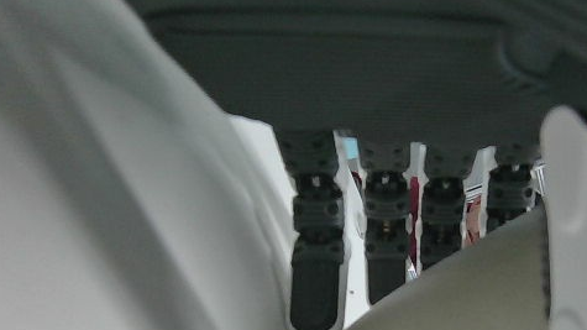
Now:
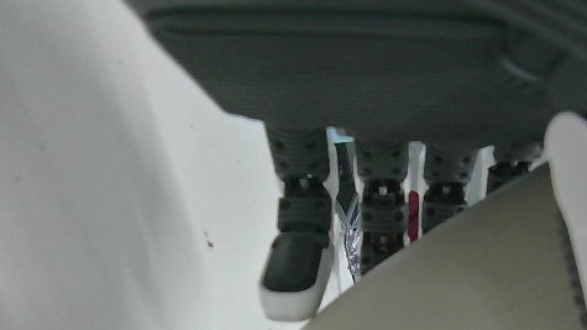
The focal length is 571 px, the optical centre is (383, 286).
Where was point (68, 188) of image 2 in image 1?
hidden
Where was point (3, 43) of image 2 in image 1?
[261, 196]
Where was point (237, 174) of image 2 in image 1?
hidden
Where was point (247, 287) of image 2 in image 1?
hidden
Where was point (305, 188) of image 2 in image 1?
moved
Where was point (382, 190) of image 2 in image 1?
moved
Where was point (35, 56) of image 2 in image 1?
[269, 195]
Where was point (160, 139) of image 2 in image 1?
hidden
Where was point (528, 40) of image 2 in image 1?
on the gripper
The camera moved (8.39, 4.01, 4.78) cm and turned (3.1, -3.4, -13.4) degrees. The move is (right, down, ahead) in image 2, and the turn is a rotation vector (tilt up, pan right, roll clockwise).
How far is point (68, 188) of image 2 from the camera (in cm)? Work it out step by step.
Same point in image 1: hidden, so can't triangulate
Depth ≈ 18.3 cm
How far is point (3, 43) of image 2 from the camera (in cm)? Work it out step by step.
Same point in image 1: (261, 196)
Lens distortion: small
Without the rotation = (261, 196) rotated by (-3.1, 3.4, 13.4) degrees = (317, 206)
Shift in x = 317 − 3 = 314 px
Pixels from centre = 317 − 383 = -66 px
Depth = (focal length × move right − pixels from centre × move ahead) ÷ shift = (571 × 8.39 − (-66) × 4.78) ÷ 314 = (4790.69 − (-315.48)) ÷ 314 = 5106.17 ÷ 314 = 16.3 cm
